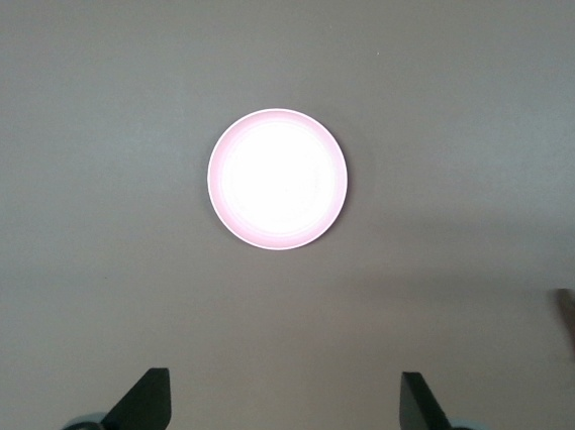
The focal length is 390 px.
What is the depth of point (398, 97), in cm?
55.9
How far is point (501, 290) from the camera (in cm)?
60.5
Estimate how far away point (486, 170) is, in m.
0.574
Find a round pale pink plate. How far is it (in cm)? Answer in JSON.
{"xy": [277, 167], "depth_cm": 57.2}
